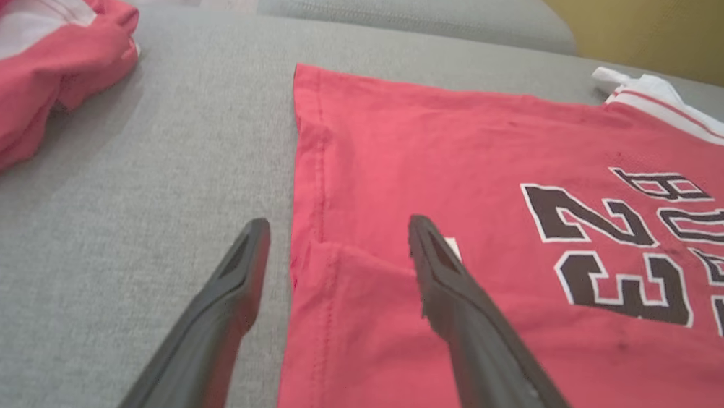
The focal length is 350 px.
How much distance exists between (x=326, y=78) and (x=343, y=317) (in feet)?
0.582

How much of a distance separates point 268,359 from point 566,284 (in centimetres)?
15.4

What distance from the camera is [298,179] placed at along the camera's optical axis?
0.627 ft

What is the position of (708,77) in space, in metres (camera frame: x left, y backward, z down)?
(-0.595, -0.610, -0.217)

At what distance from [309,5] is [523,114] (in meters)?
0.382

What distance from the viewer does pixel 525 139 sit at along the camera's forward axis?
0.869ft

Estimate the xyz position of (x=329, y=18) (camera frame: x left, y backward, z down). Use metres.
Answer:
(0.048, -0.518, -0.278)

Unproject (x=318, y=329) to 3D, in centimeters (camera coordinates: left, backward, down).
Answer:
(1.8, -14.3, 5.1)

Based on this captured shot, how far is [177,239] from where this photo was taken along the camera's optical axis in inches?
6.59

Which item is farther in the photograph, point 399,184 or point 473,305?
point 399,184

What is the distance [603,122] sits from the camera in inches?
11.79

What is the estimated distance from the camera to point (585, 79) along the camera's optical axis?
1.226 feet

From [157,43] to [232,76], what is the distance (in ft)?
0.280

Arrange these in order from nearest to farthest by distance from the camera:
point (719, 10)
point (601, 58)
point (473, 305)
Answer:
point (473, 305) → point (719, 10) → point (601, 58)

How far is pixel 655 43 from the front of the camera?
0.577 meters

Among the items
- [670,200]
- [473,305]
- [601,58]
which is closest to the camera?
[473,305]

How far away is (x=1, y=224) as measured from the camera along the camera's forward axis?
0.155m

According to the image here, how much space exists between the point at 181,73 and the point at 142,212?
0.443ft

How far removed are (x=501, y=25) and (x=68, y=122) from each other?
1.985 ft

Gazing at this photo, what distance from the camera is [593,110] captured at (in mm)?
301

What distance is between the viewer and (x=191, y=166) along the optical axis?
19.6 cm

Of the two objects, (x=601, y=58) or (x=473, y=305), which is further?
(x=601, y=58)

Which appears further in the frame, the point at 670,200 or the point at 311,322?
the point at 670,200
